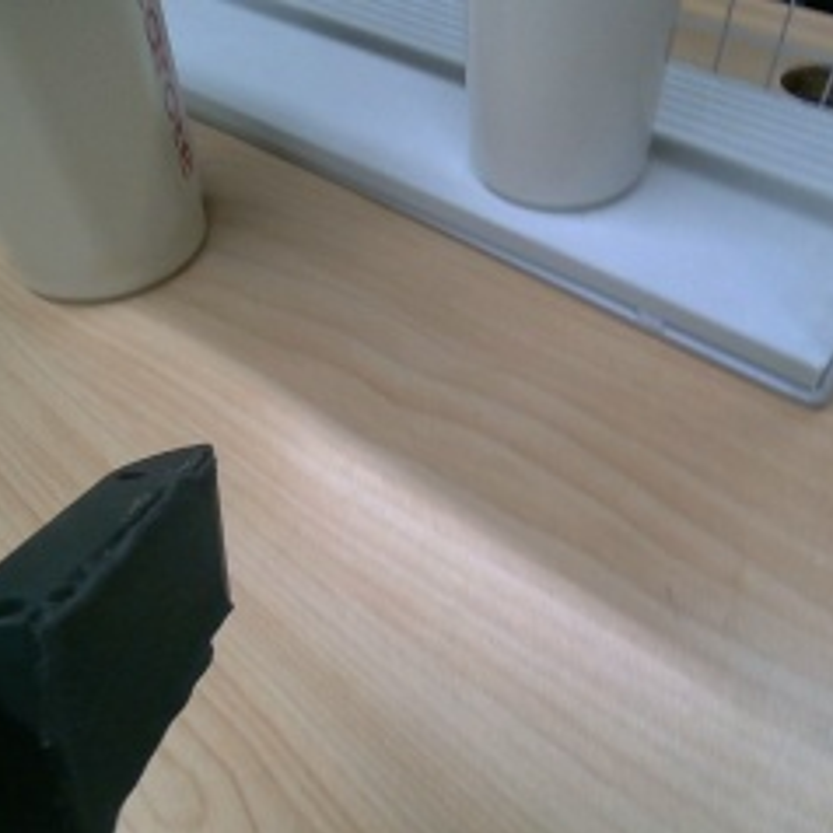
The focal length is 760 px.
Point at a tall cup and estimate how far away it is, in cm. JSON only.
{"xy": [568, 57], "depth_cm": 22.3}
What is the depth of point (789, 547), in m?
0.197
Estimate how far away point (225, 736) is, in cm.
16.4
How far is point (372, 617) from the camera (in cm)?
18.3
